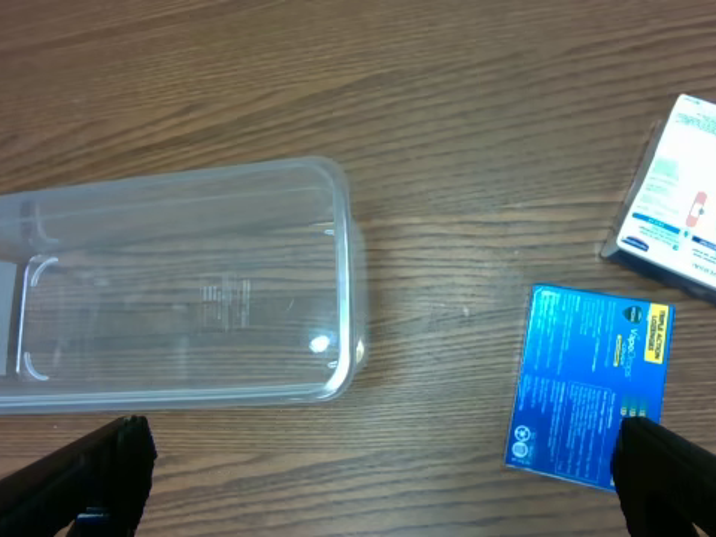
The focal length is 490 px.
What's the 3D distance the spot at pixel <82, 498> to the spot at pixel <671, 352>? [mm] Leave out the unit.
329
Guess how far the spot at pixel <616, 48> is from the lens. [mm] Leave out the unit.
342
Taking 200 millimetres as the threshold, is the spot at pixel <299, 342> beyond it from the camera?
Yes.
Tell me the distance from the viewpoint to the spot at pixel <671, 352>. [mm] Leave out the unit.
298
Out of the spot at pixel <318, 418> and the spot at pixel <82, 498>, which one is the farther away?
spot at pixel <318, 418>
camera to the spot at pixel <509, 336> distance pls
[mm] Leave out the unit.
323
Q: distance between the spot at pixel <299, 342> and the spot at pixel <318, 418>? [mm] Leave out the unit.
56
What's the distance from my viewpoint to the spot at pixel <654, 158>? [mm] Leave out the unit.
287
